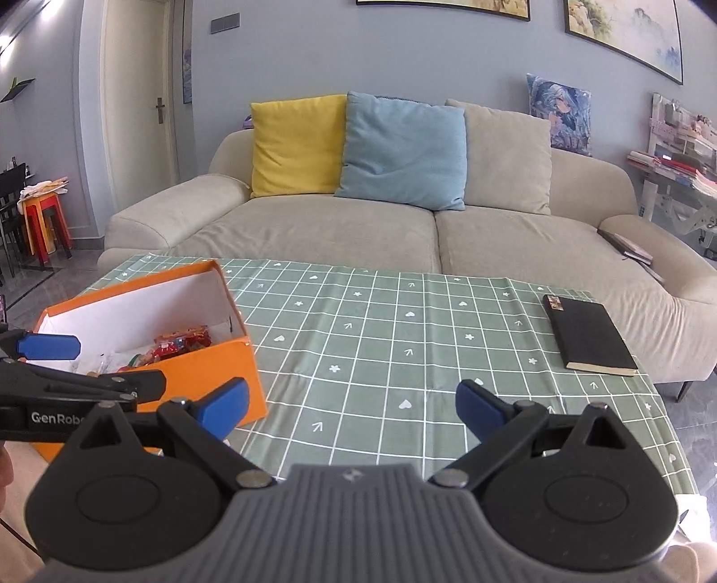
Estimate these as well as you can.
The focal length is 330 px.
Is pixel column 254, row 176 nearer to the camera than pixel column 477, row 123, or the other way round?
pixel column 477, row 123
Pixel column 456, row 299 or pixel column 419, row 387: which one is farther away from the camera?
pixel column 456, row 299
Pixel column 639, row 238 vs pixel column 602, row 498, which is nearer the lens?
pixel column 602, row 498
